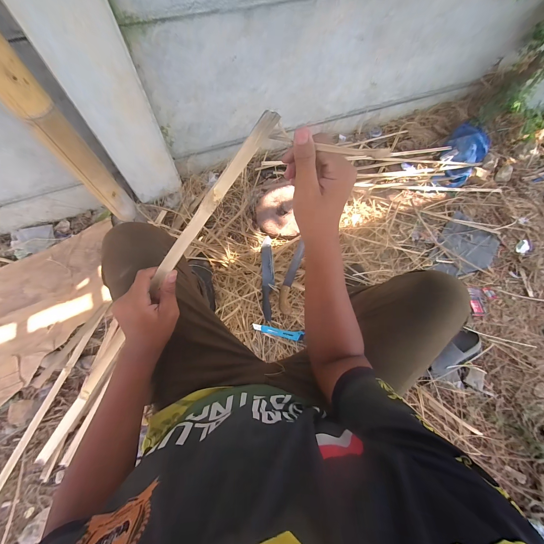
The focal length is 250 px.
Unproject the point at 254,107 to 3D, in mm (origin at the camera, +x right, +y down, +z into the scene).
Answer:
(-64, -607, 909)

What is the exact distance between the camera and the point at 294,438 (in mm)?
224

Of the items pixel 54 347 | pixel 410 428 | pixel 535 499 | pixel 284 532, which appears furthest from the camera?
pixel 54 347

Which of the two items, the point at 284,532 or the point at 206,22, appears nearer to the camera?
the point at 284,532

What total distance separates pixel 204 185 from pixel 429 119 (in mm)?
1114

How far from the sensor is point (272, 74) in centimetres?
82.9

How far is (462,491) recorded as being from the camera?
17.6 centimetres

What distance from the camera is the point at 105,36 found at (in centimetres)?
54.7

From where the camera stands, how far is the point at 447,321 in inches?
15.81

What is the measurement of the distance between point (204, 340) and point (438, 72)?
4.580 feet

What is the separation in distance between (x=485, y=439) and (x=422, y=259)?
1.890 ft

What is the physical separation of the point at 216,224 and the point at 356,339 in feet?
2.451

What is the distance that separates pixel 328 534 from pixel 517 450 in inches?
34.11

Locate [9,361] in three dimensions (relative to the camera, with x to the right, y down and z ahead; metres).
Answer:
(-0.836, 0.285, 0.786)

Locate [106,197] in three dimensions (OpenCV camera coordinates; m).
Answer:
(-0.577, -0.261, 0.859)

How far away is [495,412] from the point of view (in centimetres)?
71.6

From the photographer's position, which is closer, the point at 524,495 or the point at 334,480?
the point at 334,480

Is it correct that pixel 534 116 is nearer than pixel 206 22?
No

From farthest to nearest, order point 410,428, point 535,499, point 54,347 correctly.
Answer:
point 54,347, point 535,499, point 410,428

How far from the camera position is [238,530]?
159 millimetres

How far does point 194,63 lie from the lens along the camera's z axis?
2.342 ft

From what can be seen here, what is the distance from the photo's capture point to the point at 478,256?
0.949m

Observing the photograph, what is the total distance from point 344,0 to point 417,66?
1.592 feet
